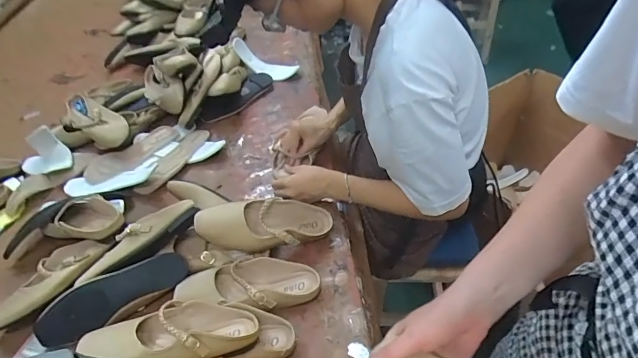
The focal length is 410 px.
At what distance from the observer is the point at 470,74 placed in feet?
2.03

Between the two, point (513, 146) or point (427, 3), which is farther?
point (513, 146)

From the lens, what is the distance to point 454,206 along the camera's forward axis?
642 mm

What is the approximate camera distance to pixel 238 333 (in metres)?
0.59

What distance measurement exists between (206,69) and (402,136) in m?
0.62

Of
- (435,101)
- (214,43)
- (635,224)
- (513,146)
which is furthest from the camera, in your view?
(513,146)

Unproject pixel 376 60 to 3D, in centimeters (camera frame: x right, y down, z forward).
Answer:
(7.6, -15.6, 54.2)

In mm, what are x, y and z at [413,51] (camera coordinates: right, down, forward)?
(123, -166, 533)

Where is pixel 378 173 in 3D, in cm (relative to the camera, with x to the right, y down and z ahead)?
(14.1, -1.3, 97.9)

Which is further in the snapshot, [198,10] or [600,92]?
[198,10]

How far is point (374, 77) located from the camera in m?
0.55

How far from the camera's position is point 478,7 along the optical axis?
2.53 metres

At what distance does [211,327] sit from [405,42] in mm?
481

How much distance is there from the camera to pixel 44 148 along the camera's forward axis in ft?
2.95

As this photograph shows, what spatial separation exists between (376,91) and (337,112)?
0.32 m

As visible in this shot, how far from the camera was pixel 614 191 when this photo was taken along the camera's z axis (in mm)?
254

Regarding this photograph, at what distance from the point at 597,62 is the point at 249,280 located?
1.791 feet

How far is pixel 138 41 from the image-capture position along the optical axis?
1.16m

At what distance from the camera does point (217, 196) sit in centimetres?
75.5

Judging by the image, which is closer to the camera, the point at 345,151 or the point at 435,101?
the point at 435,101

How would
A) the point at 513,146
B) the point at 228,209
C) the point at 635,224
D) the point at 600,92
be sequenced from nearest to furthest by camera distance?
the point at 635,224 < the point at 600,92 < the point at 228,209 < the point at 513,146

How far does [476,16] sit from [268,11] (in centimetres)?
232.9

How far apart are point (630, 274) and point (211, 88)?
82.3 cm
